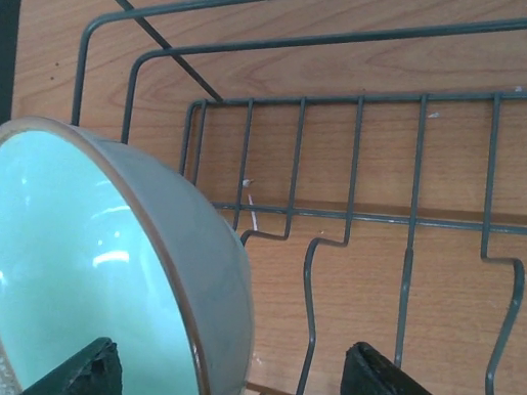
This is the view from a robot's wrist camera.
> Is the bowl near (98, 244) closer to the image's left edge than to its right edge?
Yes.
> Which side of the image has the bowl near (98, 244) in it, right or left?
Left.
